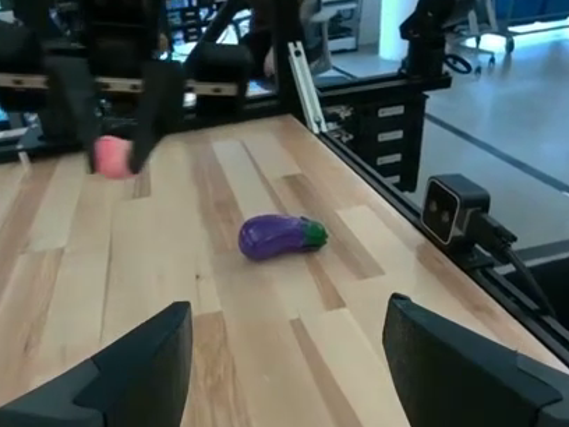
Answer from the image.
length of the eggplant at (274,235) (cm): 7.4
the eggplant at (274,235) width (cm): 3.4
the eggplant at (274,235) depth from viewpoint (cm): 38.4
